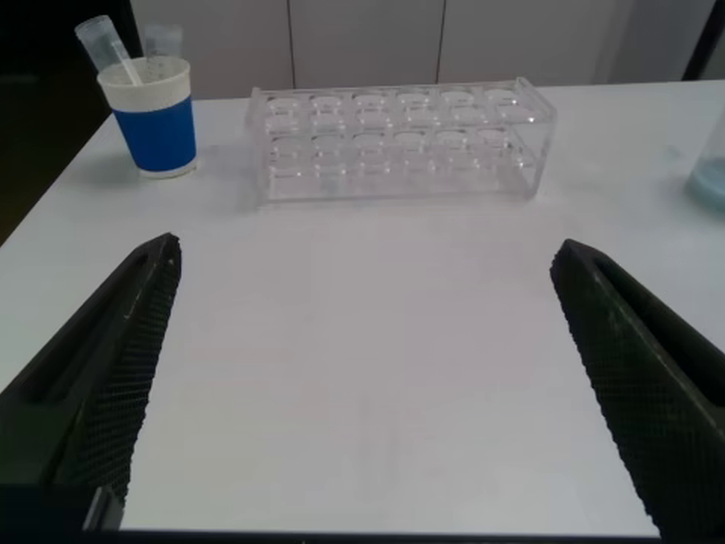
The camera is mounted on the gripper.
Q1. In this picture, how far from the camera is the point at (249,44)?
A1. roughly 1.215 m

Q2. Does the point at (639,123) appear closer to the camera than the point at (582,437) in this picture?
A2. no

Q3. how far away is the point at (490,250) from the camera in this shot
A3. roughly 0.369 m

